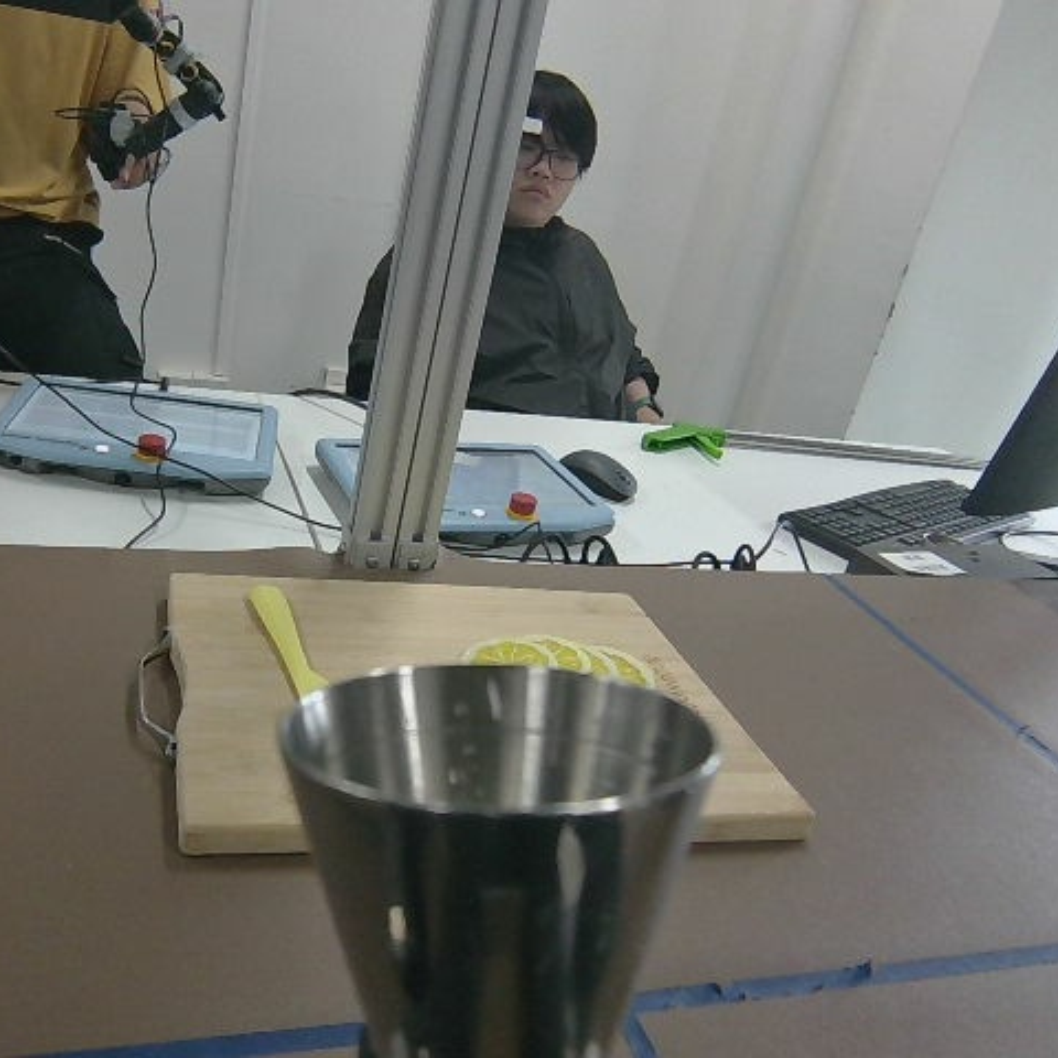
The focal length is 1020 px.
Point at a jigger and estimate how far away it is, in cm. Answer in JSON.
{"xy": [499, 816], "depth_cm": 12.7}
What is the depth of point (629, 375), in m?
1.98
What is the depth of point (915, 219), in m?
2.23
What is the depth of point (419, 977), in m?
0.14
